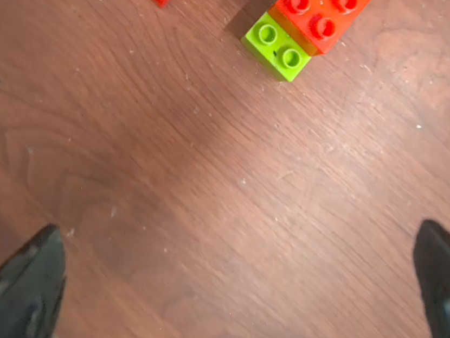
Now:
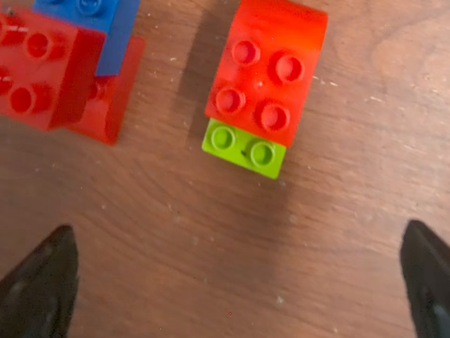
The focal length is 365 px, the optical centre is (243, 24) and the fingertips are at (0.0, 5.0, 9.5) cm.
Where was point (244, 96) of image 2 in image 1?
[310, 4]
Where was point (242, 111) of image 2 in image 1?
[305, 13]
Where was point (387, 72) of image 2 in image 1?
[381, 53]
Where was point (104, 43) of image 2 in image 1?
out of view
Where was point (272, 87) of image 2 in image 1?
[330, 8]
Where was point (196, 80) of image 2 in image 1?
out of view
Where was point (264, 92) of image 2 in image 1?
[322, 9]
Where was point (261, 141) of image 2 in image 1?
[293, 48]
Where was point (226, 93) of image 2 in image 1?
out of view
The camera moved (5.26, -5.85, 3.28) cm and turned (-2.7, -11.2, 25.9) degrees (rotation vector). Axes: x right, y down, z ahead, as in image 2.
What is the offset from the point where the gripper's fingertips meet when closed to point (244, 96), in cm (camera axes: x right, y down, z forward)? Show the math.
In image 1: (310, 4)
Lens distortion: small
Corrected for the turn = (310, 4) rotated by (2.7, 11.2, -25.9) degrees = (365, -60)
Parallax in y = -60 - 96 = -156 px
Pixels from centre = -60 - 24 = -84 px
Depth = (focal length * move down - pixels from centre * move ahead) / parallax = (365 * (-5.85) - (-84) * 3.28) / (-156) = (-2135.25 - (-275.52)) / (-156) = -1859.73 / (-156) = 11.9 cm
Right of the camera ~ 0.0 cm
Down from the camera ~ 2.2 cm
Offset = (right, down, depth) - fingertips = (0.0, 2.2, 11.9) - (0.0, 5.0, 9.5) = (0.0, -2.8, 2.4) cm
If I closed now, would that point be between the fingertips? no
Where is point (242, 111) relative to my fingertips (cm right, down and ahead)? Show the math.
In image 1: (305, 13)
Lens distortion: small
Corrected for the turn = (305, 13) rotated by (2.7, 11.2, -25.9) degrees = (364, -49)
Parallax in y = -49 - 111 = -160 px
Pixels from centre = -49 - 24 = -73 px
Depth = (focal length * move down - pixels from centre * move ahead) / parallax = (365 * (-5.85) - (-73) * 3.28) / (-160) = (-2135.25 - (-239.44)) / (-160) = -1895.81 / (-160) = 11.8 cm
Right of the camera ~ -0.1 cm
Down from the camera ~ 2.7 cm
Offset = (right, down, depth) - fingertips = (-0.1, 2.7, 11.8) - (0.0, 5.0, 9.5) = (-0.1, -2.3, 2.3) cm
If I closed now, would that point be between the fingertips? no
